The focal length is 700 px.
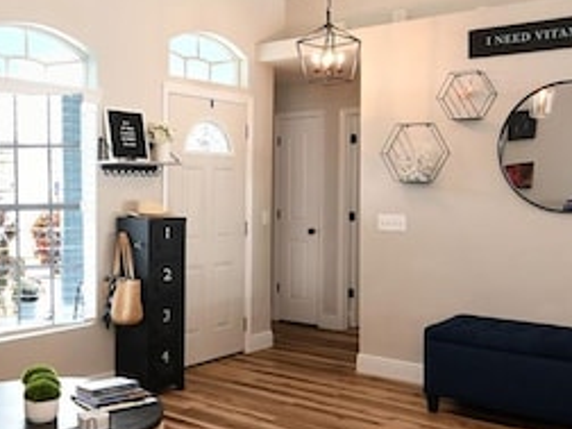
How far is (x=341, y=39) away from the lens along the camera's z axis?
5810mm

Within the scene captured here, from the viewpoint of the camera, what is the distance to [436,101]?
5.18m

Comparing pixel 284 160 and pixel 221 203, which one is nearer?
pixel 221 203

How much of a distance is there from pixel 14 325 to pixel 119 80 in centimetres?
180

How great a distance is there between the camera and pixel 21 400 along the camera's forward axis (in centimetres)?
290

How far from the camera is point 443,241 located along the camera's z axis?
5.18m

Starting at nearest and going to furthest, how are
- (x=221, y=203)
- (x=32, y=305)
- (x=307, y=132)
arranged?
(x=32, y=305) < (x=221, y=203) < (x=307, y=132)

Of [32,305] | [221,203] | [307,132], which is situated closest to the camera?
[32,305]

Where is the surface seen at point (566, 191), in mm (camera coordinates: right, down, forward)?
(1774, -145, 4714)

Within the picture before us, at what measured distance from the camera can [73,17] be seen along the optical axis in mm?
4444

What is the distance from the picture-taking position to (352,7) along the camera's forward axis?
19.3ft

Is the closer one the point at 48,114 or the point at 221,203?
the point at 48,114

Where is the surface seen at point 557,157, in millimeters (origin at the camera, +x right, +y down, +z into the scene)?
(1724, -365, 4734)

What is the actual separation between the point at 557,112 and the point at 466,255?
1.12 metres

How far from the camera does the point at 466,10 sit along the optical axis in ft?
17.4

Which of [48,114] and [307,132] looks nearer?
[48,114]

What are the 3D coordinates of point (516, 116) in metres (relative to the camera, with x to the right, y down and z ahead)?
(1.51, -0.65, 4.87)

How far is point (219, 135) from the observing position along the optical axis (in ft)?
19.0

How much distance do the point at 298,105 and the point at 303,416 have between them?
12.7ft

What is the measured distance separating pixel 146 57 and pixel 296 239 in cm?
308

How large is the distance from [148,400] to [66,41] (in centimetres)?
264

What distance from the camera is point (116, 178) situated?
15.8 ft

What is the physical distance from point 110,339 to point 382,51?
2941 millimetres
